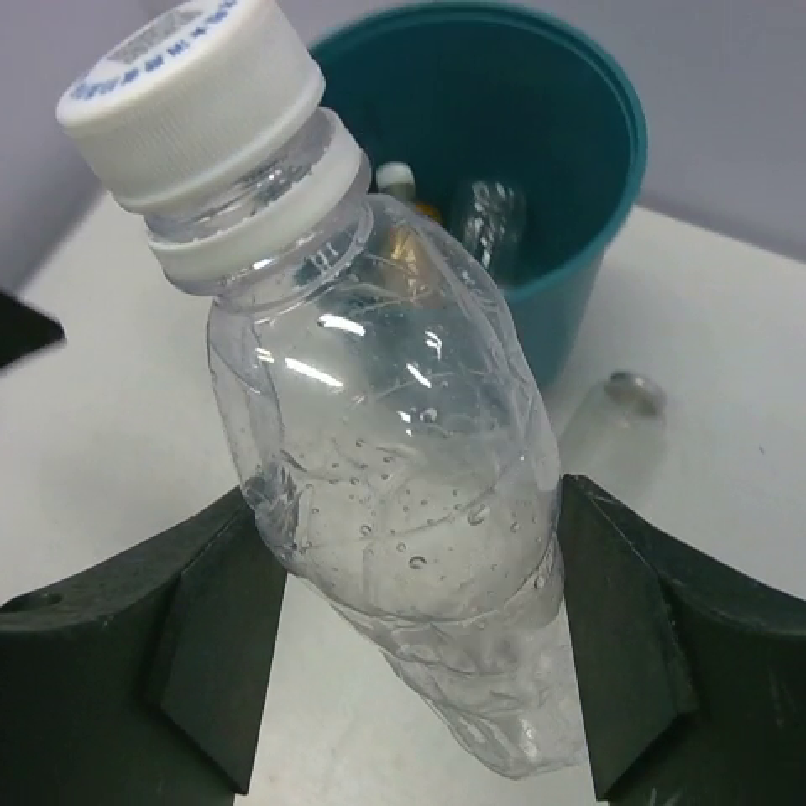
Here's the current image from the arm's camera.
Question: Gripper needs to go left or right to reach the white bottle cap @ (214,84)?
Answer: Left, judging by the image.

